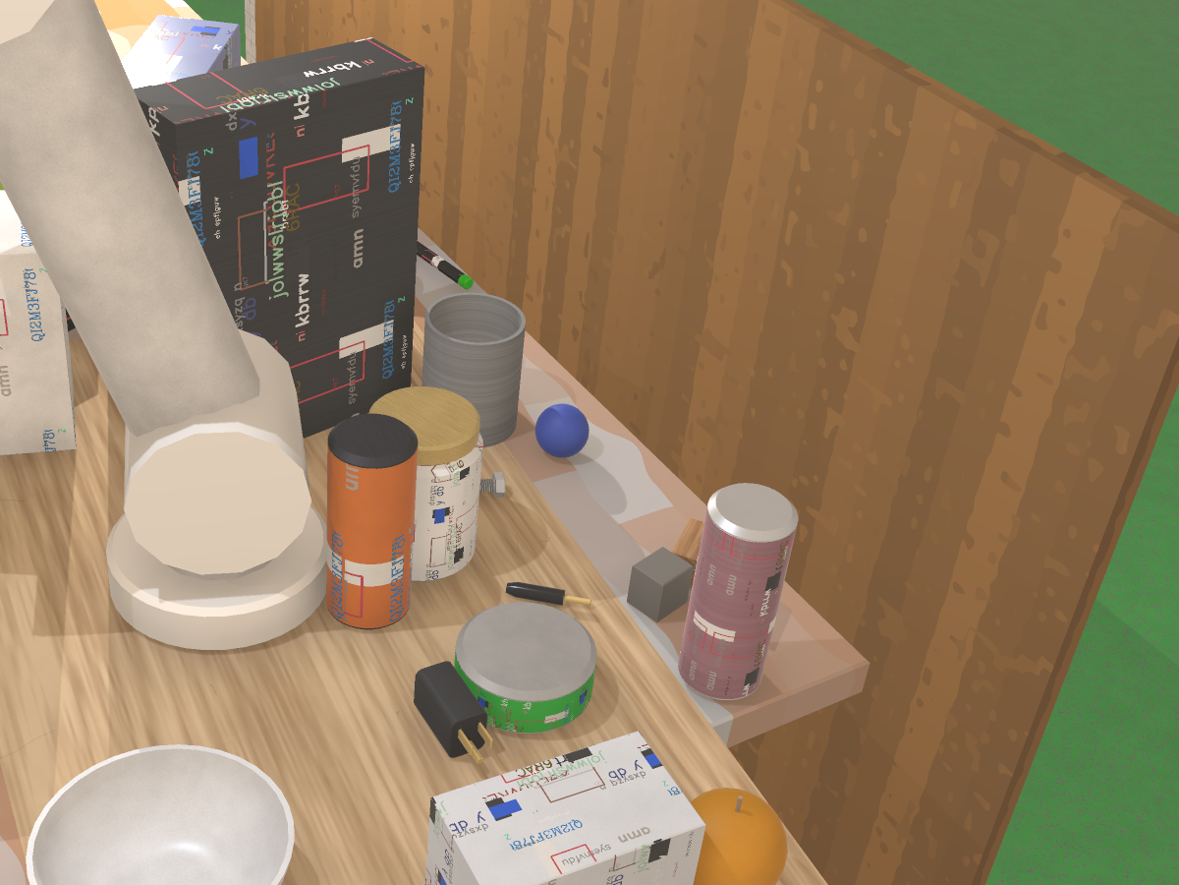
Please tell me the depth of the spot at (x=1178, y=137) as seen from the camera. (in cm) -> About 426.9 centimetres
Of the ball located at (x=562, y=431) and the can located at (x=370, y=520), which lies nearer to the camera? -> The can
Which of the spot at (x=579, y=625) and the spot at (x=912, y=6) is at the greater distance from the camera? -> The spot at (x=912, y=6)
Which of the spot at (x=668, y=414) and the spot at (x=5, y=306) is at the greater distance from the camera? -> The spot at (x=668, y=414)
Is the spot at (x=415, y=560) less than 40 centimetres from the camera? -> No
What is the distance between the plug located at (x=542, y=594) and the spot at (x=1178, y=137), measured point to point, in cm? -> About 377.6 centimetres
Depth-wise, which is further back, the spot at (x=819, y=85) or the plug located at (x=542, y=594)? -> The spot at (x=819, y=85)
